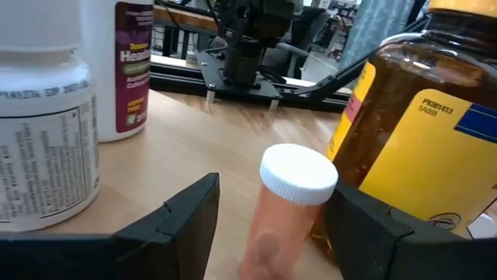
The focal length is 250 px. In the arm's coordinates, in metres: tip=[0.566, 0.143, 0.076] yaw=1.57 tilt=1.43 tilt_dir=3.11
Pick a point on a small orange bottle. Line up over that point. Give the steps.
Small orange bottle: at (289, 204)
Going straight down, the gripper lands at: (252, 249)
Error right in the image ≈ 0.001 m
Error up in the image ≈ -0.025 m (measured in the arm's xy plane; from this camera angle, the point appears above the landing spot)
Image right, in the arm's axes = (cos(yaw), sin(yaw)) = (cos(1.57), sin(1.57)) = (0.001, 1.000)
Image up, in the arm's axes = (-sin(yaw), cos(yaw)) = (-1.000, 0.001)
Move = error right × image right + error up × image up = 0.001 × (0.001, 1.000) + (-0.025) × (-1.000, 0.001) = (0.025, 0.001) m
New position = tip + move = (0.566, 0.143) + (0.025, 0.001) = (0.591, 0.144) m
Distance to move = √(0.025² + 0.001²) = 0.025 m
Lined up before moving (within 0.02 m)? 0.025 ≥ 0.02, so no
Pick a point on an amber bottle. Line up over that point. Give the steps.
Amber bottle: at (424, 133)
Going straight down, the gripper lands at: (252, 249)
Error right in the image ≈ 0.048 m
Error up in the image ≈ -0.005 m (measured in the arm's xy plane; from this camera angle, the point appears above the landing spot)
Image right, in the arm's axes = (cos(yaw), sin(yaw)) = (cos(1.57), sin(1.57)) = (0.001, 1.000)
Image up, in the arm's axes = (-sin(yaw), cos(yaw)) = (-1.000, 0.001)
Move = error right × image right + error up × image up = 0.048 × (0.001, 1.000) + (-0.005) × (-1.000, 0.001) = (0.005, 0.048) m
New position = tip + move = (0.566, 0.143) + (0.005, 0.048) = (0.571, 0.191) m
Distance to move = √(0.005² + 0.048²) = 0.048 m
Lined up before moving (within 0.02 m)? 0.048 ≥ 0.02, so no
